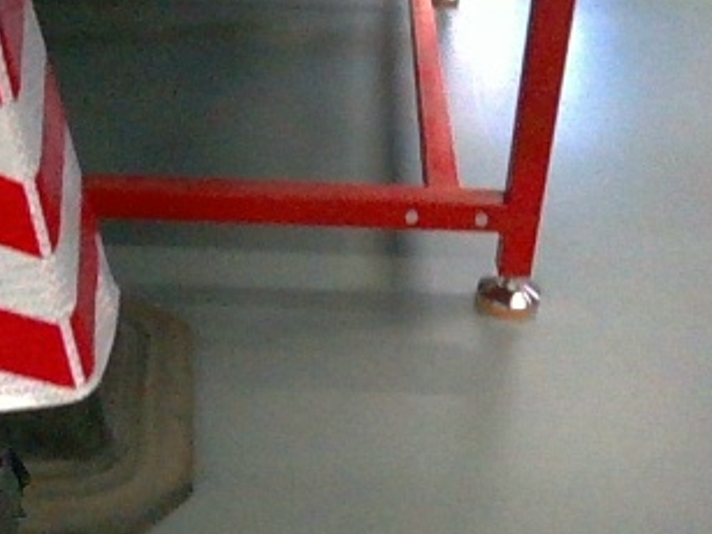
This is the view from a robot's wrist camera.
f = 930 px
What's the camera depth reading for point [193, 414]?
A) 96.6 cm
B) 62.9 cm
A
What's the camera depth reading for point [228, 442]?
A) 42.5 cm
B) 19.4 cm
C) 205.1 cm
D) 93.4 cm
D
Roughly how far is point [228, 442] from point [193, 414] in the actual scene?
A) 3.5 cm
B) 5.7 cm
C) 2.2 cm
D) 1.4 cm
B
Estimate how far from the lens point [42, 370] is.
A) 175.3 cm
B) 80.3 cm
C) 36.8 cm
B
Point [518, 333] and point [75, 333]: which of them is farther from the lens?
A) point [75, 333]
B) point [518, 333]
B
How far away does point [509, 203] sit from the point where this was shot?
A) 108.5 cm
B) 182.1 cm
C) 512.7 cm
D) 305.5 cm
A
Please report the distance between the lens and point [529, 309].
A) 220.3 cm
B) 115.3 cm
B
